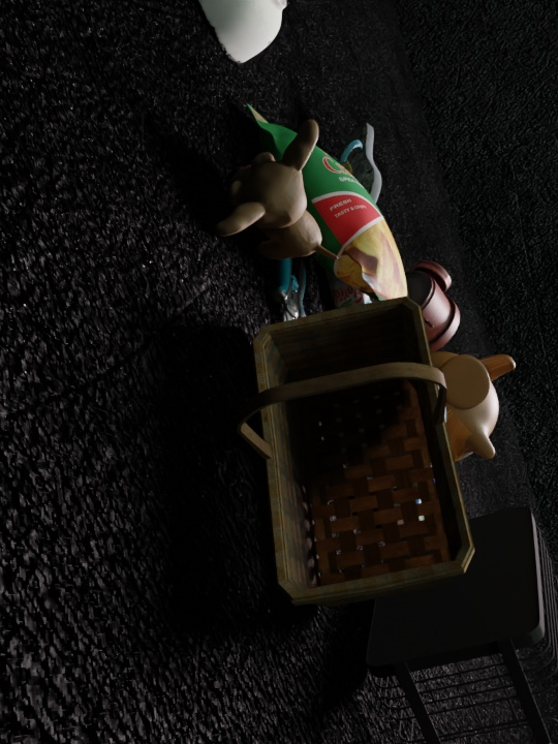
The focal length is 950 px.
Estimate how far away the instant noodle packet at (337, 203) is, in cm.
106.0
